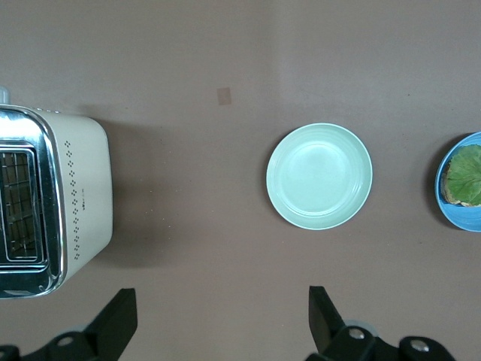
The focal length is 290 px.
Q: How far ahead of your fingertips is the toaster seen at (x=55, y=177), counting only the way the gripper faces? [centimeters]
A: Roughly 20 cm ahead of the tips.
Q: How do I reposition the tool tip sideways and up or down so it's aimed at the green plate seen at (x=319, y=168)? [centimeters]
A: Move the gripper 15 cm to the right and 6 cm up.
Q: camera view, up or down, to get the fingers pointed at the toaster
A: Go up to aim at the toaster.
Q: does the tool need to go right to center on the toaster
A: No.
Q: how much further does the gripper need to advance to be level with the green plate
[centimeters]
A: 39 cm from the fingertips.
